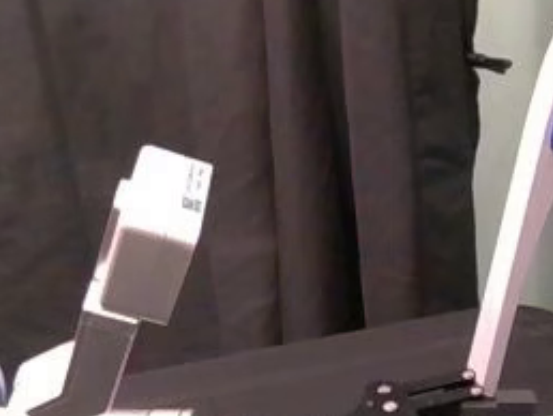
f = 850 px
Estimate the camera's range to pixel [198, 303].
1: 118.8 cm
2: 74.2 cm
1
Estimate the camera's range to pixel [431, 86].
1: 50.1 cm
2: 29.2 cm
3: 86.2 cm
3
Estimate the camera's range to pixel [251, 33].
1: 41.9 cm
2: 66.3 cm
3: 26.5 cm
4: 104.9 cm
4
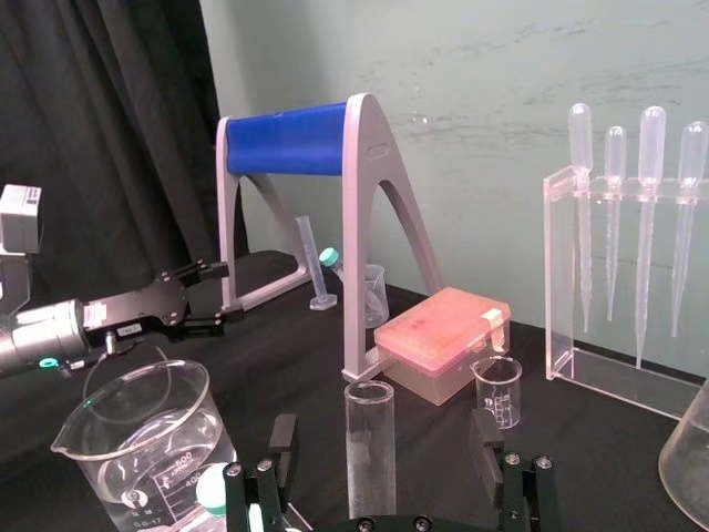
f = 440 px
Estimate the camera's range to pixel [433, 229].
1: 91.8 cm
2: 41.1 cm
3: 137.2 cm
4: 61.4 cm
1
Estimate the camera's range to pixel [277, 244].
1: 88.8 cm
2: 359.7 cm
3: 225.6 cm
4: 141.5 cm
4
Estimate the camera's range to pixel [566, 151].
1: 25.4 cm
2: 40.5 cm
3: 102.8 cm
4: 64.5 cm
4
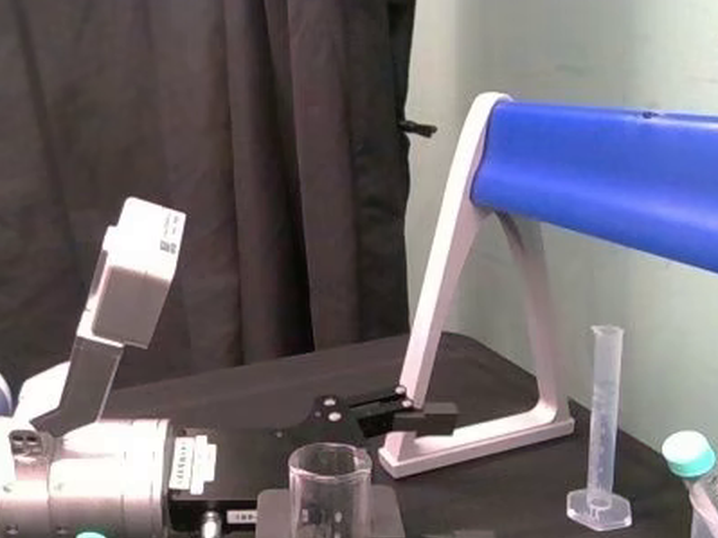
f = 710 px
Estimate the camera's range to pixel [420, 143].
1: 134.5 cm
2: 278.5 cm
1
Estimate the camera's range to pixel [441, 378].
1: 251.4 cm
2: 70.2 cm
3: 132.9 cm
4: 37.1 cm
2
Estimate the camera's range to pixel [139, 375].
1: 67.6 cm
2: 115.9 cm
3: 340.4 cm
4: 198.6 cm
2
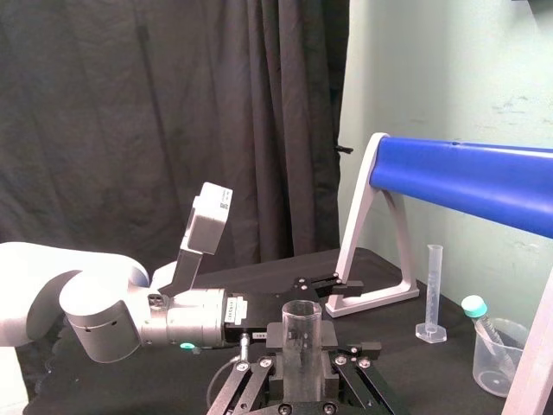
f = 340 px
Estimate the camera's range to the tube at [300, 333].
1: 14.5 cm
2: 3.4 cm
3: 7.0 cm
4: 30.0 cm
1
Estimate the camera's range to pixel [166, 122].
1: 57.1 cm
2: 107.1 cm
2
Estimate the camera's range to pixel [401, 19].
1: 94.7 cm
2: 47.2 cm
1
